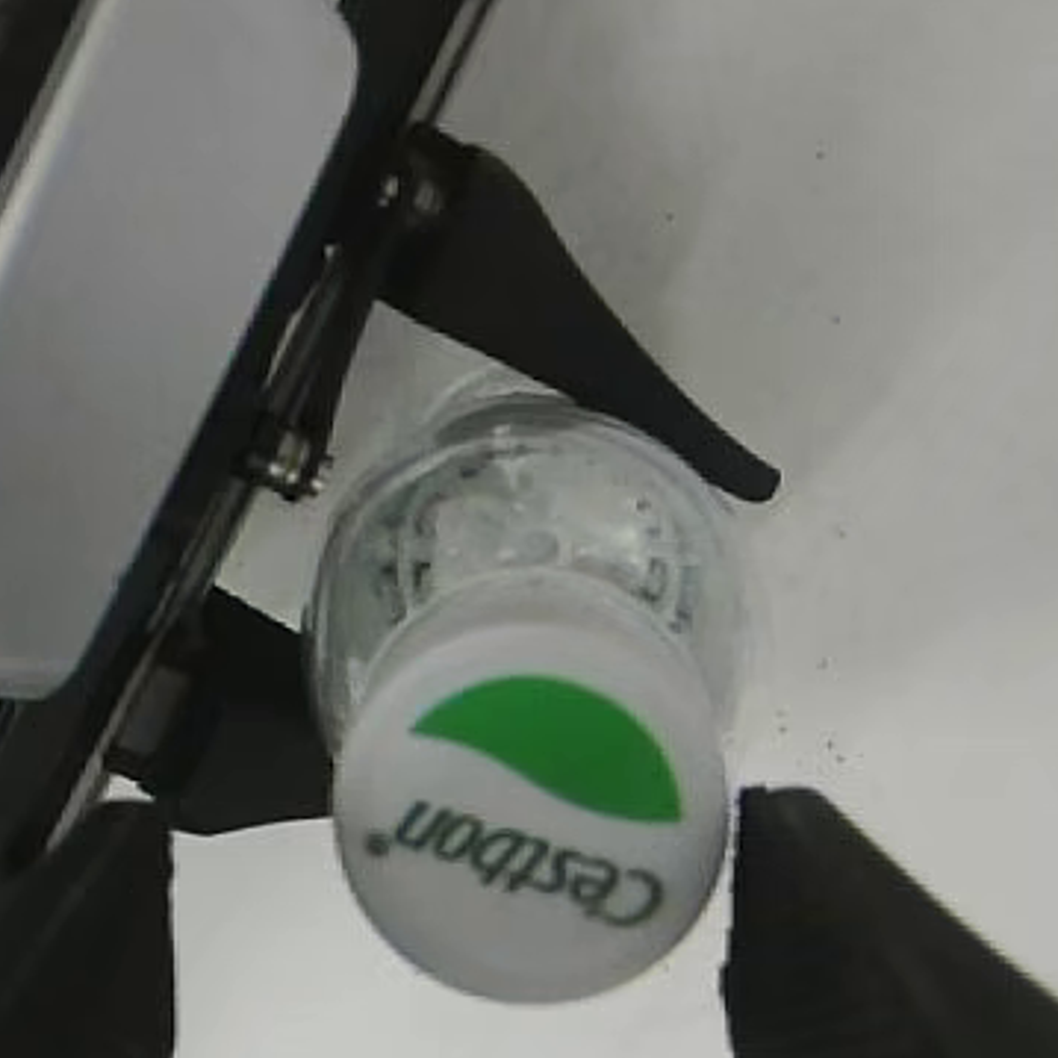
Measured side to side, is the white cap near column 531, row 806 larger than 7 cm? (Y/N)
N.
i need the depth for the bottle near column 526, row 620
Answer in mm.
Roughly 113 mm.
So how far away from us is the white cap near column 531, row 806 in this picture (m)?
Roughly 0.112 m.
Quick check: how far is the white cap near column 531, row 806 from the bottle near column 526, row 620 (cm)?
Roughly 1.4 cm.
